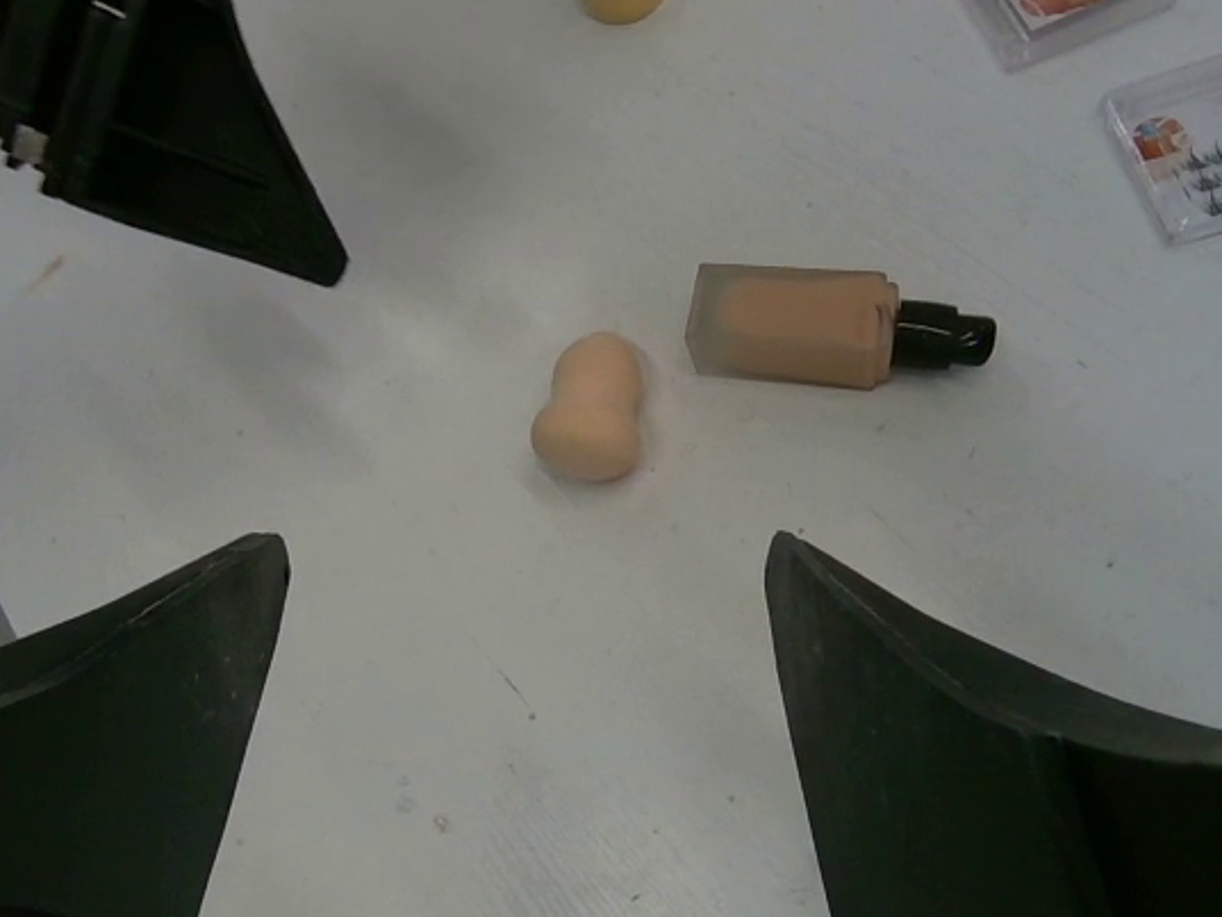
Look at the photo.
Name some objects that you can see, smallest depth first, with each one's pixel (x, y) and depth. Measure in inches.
foundation bottle: [838, 328]; 11.7 in
beige makeup sponge: [588, 428]; 12.1 in

